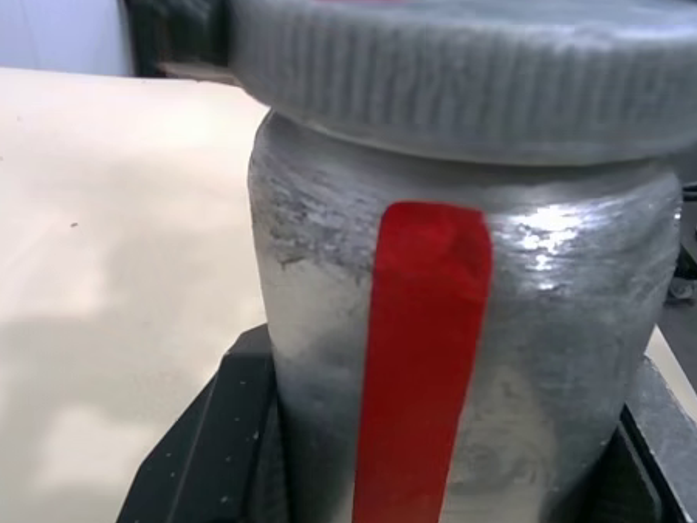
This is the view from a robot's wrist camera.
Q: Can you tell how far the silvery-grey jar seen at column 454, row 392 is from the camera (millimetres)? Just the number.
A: 56
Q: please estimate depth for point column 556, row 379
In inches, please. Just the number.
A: 2.2
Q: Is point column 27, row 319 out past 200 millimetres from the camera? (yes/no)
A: Yes.
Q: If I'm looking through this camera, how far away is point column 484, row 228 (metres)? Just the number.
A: 0.053
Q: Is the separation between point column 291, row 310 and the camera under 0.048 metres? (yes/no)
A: No.
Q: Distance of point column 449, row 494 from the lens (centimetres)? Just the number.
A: 6.2
